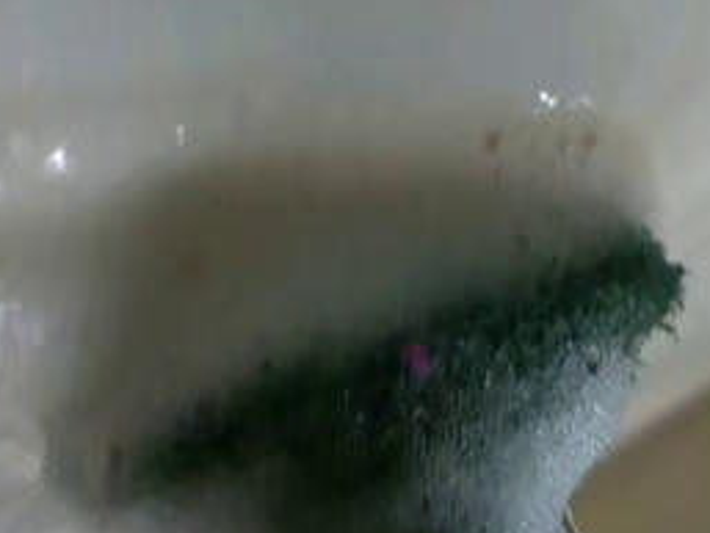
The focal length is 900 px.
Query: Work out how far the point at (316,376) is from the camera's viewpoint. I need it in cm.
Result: 7.3 cm
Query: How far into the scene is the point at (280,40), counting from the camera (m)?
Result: 0.062 m
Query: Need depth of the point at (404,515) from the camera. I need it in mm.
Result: 71 mm
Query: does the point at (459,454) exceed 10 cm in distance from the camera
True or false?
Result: false
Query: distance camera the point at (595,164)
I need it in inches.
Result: 2.9 in
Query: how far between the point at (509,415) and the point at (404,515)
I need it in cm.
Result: 1.1 cm
